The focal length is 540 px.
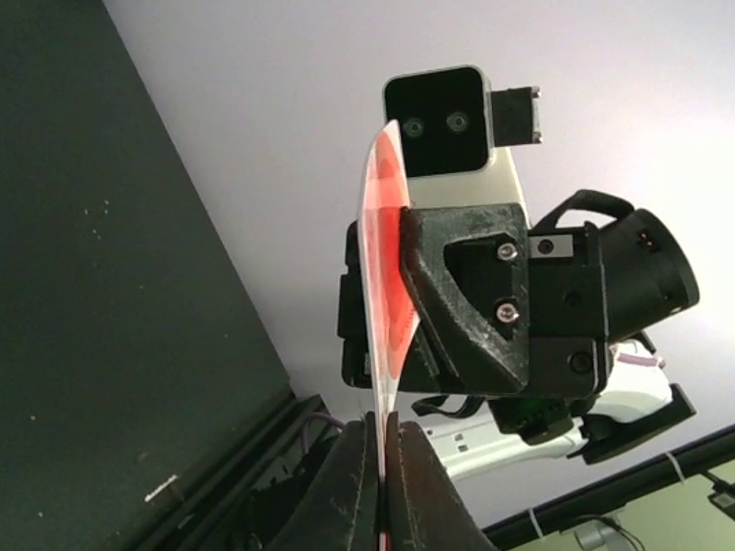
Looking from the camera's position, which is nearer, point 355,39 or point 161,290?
point 161,290

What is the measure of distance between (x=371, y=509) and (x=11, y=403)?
0.36 metres

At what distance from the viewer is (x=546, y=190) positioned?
0.75 metres

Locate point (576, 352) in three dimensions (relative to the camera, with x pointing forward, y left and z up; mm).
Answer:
(177, -69, -25)

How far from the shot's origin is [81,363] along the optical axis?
41.3cm

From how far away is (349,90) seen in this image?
788 mm

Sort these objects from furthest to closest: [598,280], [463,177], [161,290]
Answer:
[161,290] → [463,177] → [598,280]

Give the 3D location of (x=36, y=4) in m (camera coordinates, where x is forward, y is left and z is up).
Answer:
(0.590, 0.366, 0.300)

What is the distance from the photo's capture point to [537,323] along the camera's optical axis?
195mm

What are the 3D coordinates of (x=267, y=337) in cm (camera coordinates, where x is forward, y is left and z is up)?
(74.3, 13.6, -8.4)

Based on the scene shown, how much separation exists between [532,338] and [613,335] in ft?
0.34

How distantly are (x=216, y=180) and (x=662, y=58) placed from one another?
663mm

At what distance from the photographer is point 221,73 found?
82.1 cm

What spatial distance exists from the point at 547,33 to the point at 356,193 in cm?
34.9

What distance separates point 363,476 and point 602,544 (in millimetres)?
813

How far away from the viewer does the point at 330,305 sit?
2.671ft

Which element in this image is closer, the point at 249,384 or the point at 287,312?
the point at 249,384

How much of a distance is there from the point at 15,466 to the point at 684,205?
78.1cm

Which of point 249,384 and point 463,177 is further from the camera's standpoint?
point 249,384

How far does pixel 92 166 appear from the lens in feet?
1.78

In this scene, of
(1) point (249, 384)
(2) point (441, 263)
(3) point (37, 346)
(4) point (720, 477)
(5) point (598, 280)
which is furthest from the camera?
(4) point (720, 477)

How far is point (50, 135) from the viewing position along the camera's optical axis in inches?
19.86

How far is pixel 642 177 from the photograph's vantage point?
2.379 feet
